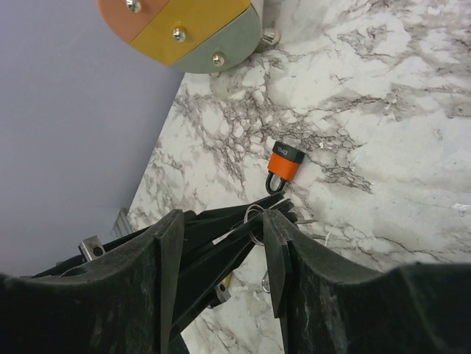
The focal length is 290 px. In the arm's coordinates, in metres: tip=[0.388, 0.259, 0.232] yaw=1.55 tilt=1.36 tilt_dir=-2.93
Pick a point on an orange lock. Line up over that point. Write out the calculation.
Orange lock: pixel (287, 158)
Where the gripper would land: (388, 249)
Gap right in the image ≈ -0.095 m
Gap up in the image ≈ 0.125 m
Image right, in the arm's axes = (cos(yaw), sin(yaw)) = (cos(1.55), sin(1.55)) = (0.021, 1.000)
Image up, in the arm's axes = (-sin(yaw), cos(yaw)) = (-1.000, 0.021)
Move = gap right · image right + gap up · image up = -0.095 · (0.021, 1.000) + 0.125 · (-1.000, 0.021) = (-0.127, -0.092) m
New position = tip + move = (0.388, 0.259) + (-0.127, -0.092) = (0.261, 0.167) m
Length of the move = √((-0.127)² + (-0.092)²) = 0.157 m
Lined up before moving (within 0.02 m)? 0.157 ≥ 0.02, so no
